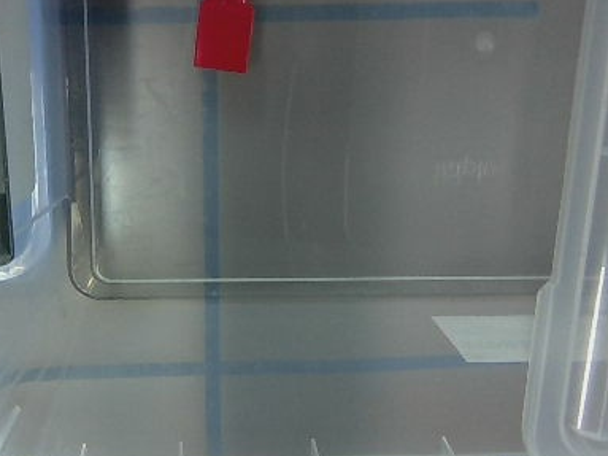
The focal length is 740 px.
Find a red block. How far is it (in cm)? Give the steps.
Position in the image: (223, 29)
Edge pixels: (198, 15), (252, 22)
Apparent size = sqrt((252 - 198)**2 + (22 - 15)**2) = 54 px
Real size ~ 3.0 cm
Distance from the camera = focal length * real size / apparent size = 740 * 3.0 / 54 = 41.1 cm
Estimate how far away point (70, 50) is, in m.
0.452
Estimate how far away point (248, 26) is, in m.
0.416
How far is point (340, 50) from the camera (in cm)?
45.8
